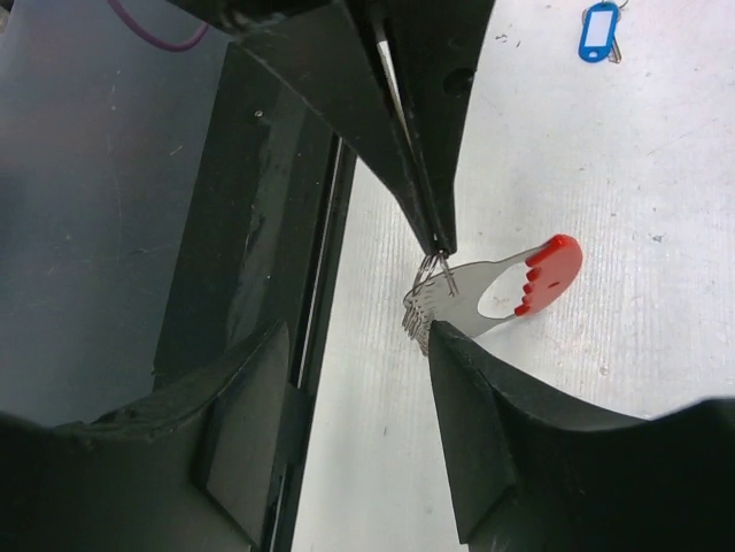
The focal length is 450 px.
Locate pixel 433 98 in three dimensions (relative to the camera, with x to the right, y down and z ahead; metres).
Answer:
(0.017, -0.044, 0.112)

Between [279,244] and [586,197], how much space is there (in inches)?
9.37

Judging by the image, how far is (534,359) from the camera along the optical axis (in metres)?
0.30

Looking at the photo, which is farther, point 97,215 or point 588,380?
point 97,215

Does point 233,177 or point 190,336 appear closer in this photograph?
point 190,336

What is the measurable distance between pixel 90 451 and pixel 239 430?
4.8cm

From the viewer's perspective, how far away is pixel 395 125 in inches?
4.70

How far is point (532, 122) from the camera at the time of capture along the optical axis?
0.34 meters

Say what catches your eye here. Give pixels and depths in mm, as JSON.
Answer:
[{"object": "blue-tagged key", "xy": [598, 30], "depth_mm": 337}]

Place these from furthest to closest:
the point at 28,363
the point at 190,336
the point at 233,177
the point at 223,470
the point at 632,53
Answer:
the point at 28,363
the point at 233,177
the point at 190,336
the point at 632,53
the point at 223,470

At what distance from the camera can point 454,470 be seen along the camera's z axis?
108 millimetres

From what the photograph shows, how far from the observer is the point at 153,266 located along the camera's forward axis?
16.53 inches

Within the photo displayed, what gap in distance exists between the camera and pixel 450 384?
0.354ft

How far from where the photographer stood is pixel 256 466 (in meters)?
0.10

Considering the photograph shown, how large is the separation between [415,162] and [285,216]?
0.27 meters

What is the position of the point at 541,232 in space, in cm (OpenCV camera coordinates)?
(12.4, -2.9, 31.7)

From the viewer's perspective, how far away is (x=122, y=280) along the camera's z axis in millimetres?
428
